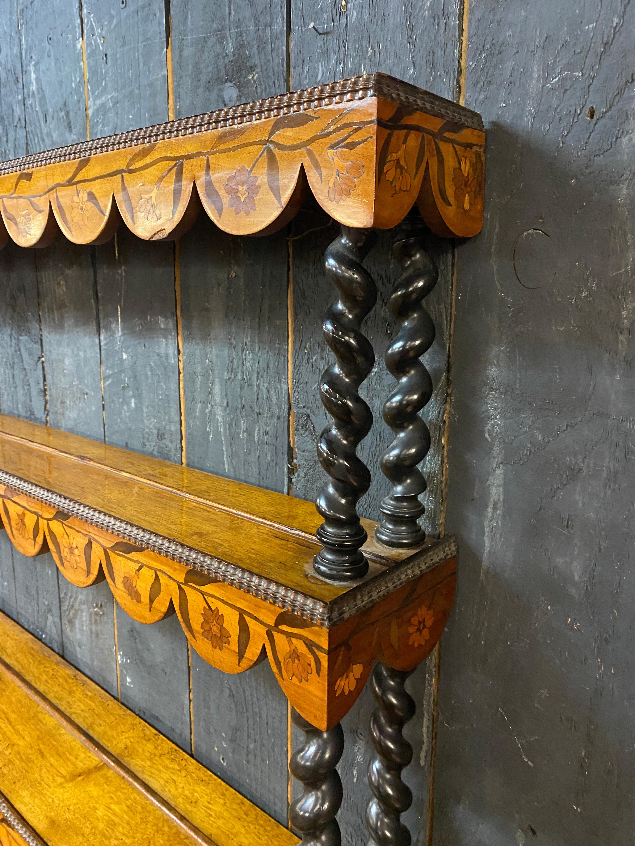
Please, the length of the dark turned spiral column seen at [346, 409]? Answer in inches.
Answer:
Around 10.6 in, longest side.
